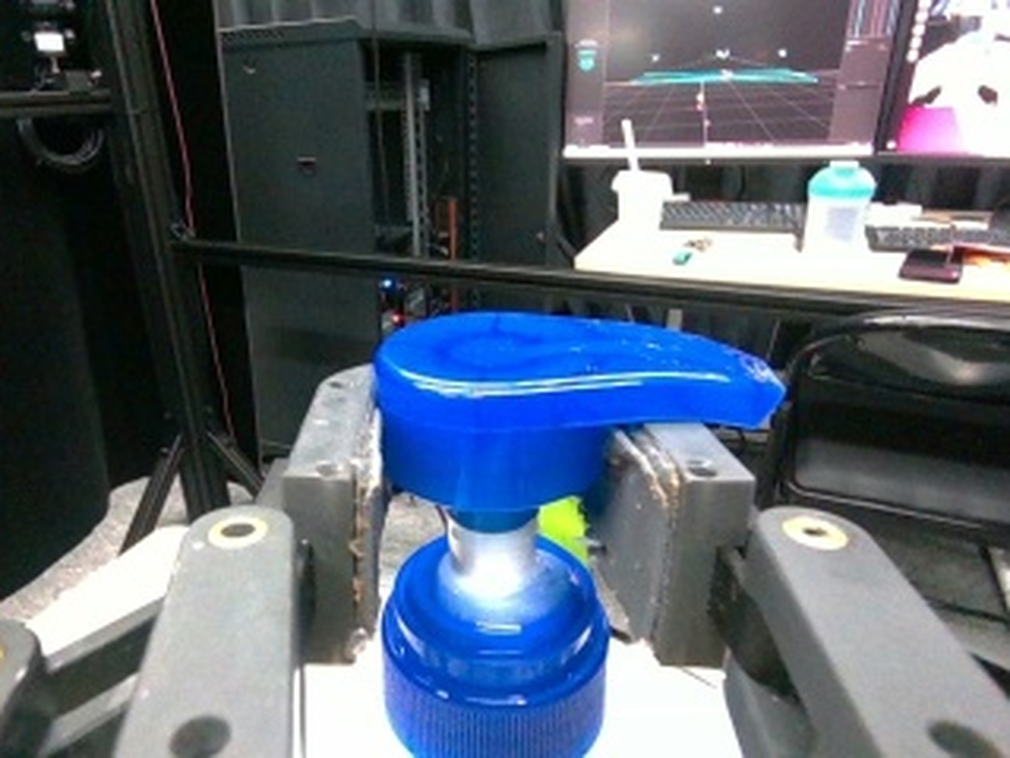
[request] If the blue pump is ranked as less distant from the camera than the bottle at pixel (841, 187), is that ranking wrong or correct?
[reply] Correct.
[request] To bring the blue pump toward the bottle at pixel (841, 187), should the gripper drag it rightward in the image?
[reply] Yes.
[request] To decrease the gap between the blue pump and the bottle at pixel (841, 187) by moving only the blue pump, do I sweep it left or right in the image?
[reply] Right.
[request] With only the camera's flash as light, would the bottle at pixel (841, 187) receive more flash light than the blue pump?
[reply] No.
[request] In pixel coordinates with the origin at the top-left and y increasing downward, which has the larger y value: the bottle at pixel (841, 187) or the blue pump?
[reply] The blue pump.
